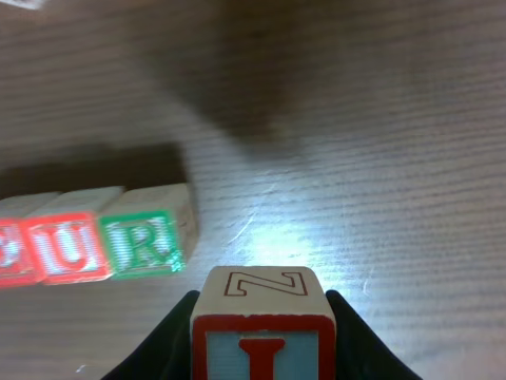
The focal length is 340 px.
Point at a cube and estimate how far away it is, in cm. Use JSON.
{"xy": [147, 221], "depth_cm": 12.9}
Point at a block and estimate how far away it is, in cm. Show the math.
Pixel: (261, 317)
Edges: (191, 323), (334, 323)
Size in the image = 334 - 191 = 143 px
Real size ~ 2.9 cm
Distance = focal length * real size / size in the image = 340 * 2.9 / 143 = 6.9 cm
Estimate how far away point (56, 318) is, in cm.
18.5
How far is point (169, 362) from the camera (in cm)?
6.1
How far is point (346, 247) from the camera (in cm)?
16.2
